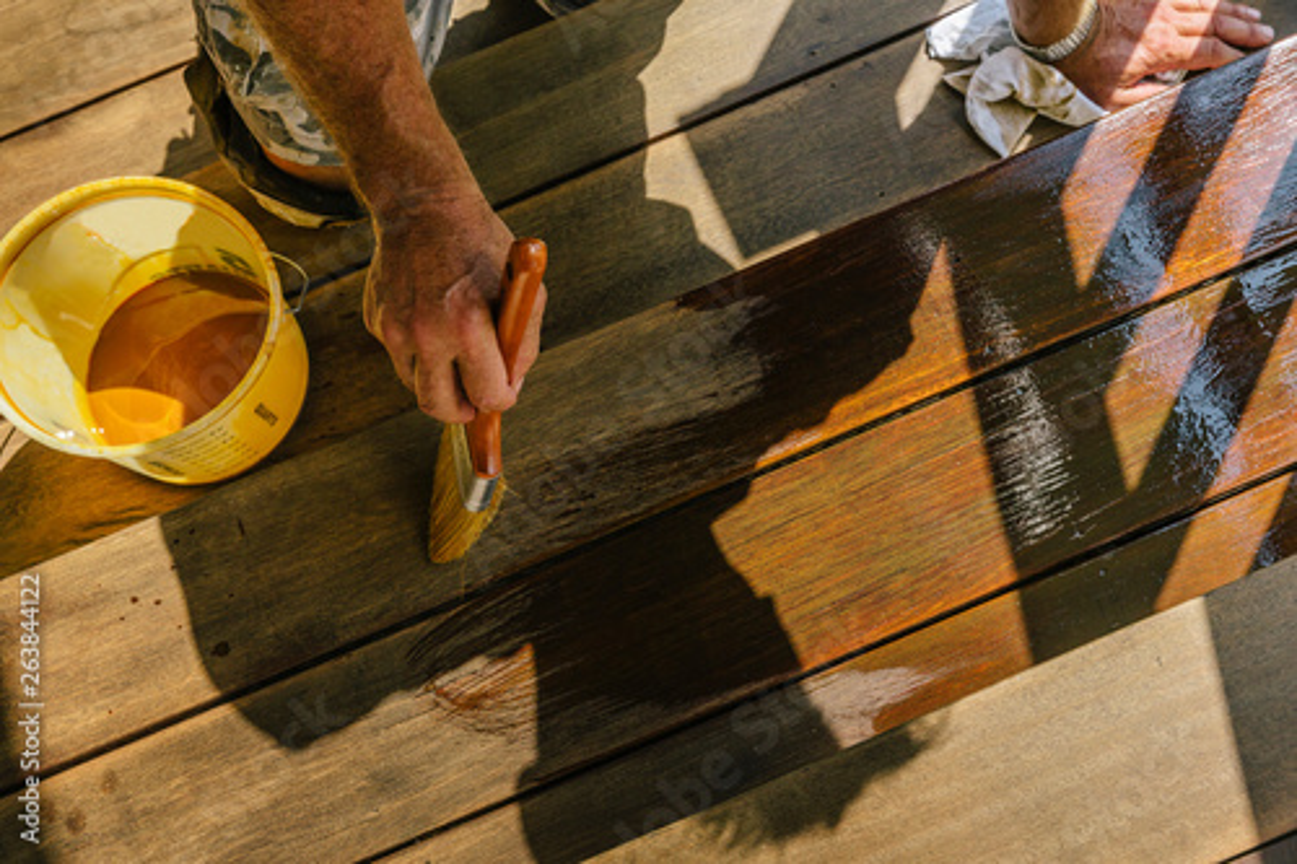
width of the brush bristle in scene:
1.8 inches
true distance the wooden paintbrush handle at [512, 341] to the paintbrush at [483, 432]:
3.1 inches
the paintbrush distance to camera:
25.7 inches
